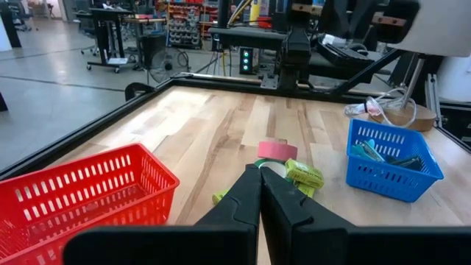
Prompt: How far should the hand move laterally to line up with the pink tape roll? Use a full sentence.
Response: The off-center distance of the pink tape roll from the gripper centerline is 1.7 inches to the right.

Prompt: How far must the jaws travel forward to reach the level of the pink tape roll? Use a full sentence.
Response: In the gripper's forward direction, the gap from the tips to the pink tape roll measures 7.9 inches.

